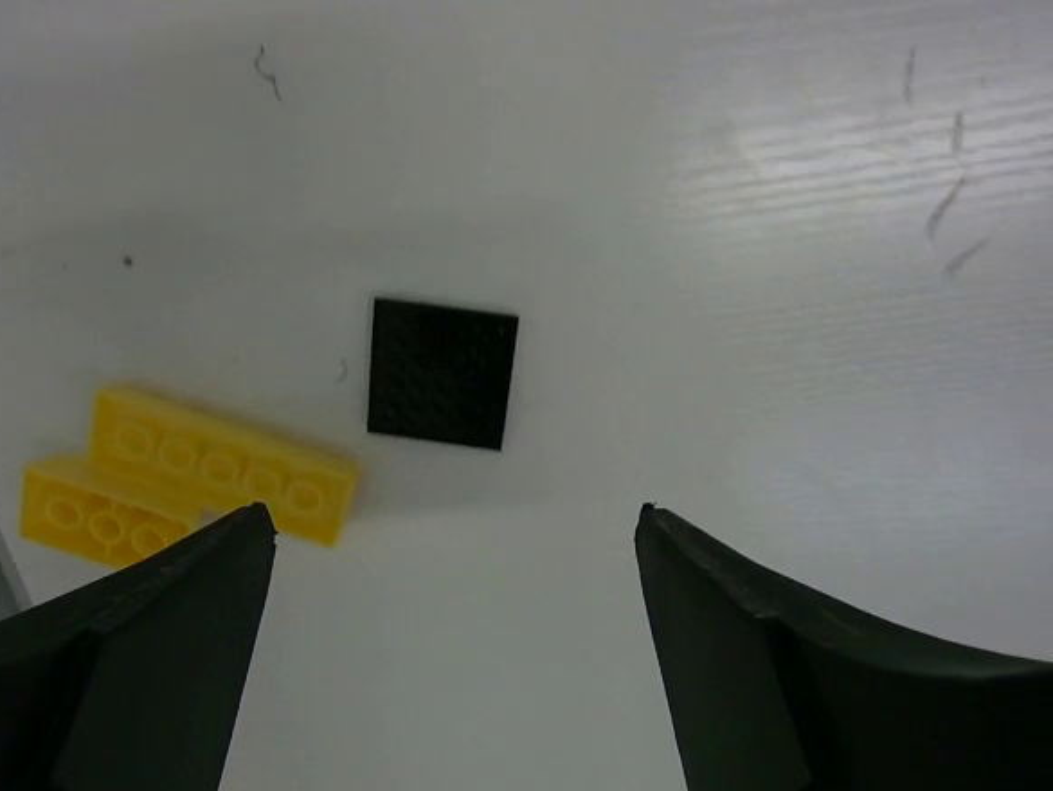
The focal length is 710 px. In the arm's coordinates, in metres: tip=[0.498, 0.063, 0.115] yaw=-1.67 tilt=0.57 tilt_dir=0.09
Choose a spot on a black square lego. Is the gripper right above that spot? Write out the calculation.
Black square lego: at (443, 372)
Going straight down, the gripper lands at: (496, 399)
Error right in the image ≈ -0.018 m
Error up in the image ≈ 0.009 m
Image right, in the arm's axes = (cos(yaw), sin(yaw)) = (cos(-1.67), sin(-1.67)) = (-0.099, -0.995)
Image up, in the arm's axes = (-sin(yaw), cos(yaw)) = (0.995, -0.099)
Move = error right · image right + error up · image up = -0.018 · (-0.099, -0.995) + 0.009 · (0.995, -0.099) = (0.011, 0.017) m
Goal = tip + move = (0.498, 0.063) + (0.011, 0.017) = (0.509, 0.080) m
Distance to move = √(0.011² + 0.017²) = 0.02025 m
Lined up (within 0.02 m)? 0.02025 ≥ 0.02, so no
